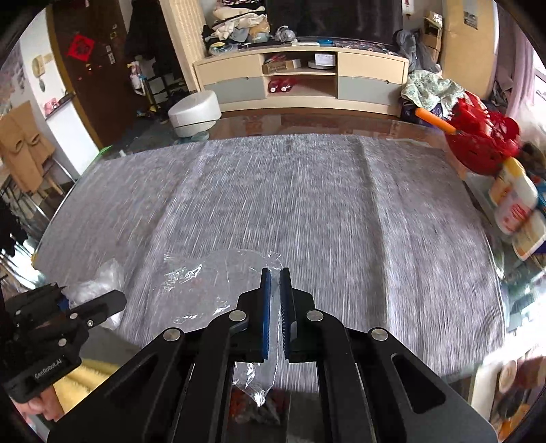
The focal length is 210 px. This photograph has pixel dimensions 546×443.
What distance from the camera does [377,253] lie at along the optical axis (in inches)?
8.62

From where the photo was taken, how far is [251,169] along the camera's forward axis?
33.4 cm

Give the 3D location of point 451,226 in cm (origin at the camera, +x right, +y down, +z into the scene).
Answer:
(25.9, 0.4, 22.1)

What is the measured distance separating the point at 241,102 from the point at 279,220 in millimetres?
1423

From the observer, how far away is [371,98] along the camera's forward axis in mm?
1130

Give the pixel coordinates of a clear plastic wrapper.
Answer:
[212, 283]

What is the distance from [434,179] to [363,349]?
346 mm

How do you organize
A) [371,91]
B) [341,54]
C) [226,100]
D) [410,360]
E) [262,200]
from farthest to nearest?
[226,100] → [371,91] → [341,54] → [262,200] → [410,360]

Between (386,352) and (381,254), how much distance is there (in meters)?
0.184

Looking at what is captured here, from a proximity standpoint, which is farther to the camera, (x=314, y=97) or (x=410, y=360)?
(x=314, y=97)

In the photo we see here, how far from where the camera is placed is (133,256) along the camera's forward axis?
26.0 cm

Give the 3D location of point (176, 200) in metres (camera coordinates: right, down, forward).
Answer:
(-0.155, -0.038, 0.313)

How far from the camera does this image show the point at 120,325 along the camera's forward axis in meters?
0.196

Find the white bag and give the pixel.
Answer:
(109, 276)

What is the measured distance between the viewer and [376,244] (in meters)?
0.226

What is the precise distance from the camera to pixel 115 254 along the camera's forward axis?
26.7cm

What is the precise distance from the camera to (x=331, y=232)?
0.807 feet

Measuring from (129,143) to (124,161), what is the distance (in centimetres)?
15.2

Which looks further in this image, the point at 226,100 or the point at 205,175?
the point at 226,100
